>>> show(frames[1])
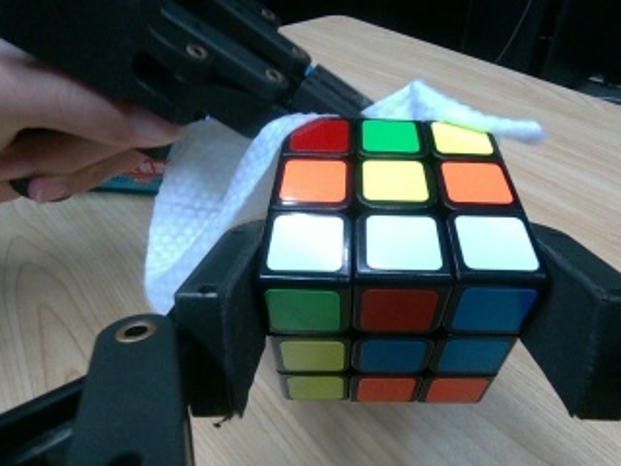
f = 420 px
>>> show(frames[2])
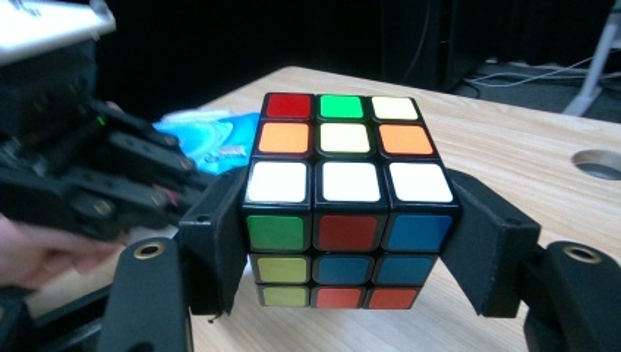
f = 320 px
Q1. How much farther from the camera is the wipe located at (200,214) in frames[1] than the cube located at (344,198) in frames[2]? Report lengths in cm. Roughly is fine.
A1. 7 cm

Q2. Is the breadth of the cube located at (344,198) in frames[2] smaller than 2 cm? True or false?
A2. False

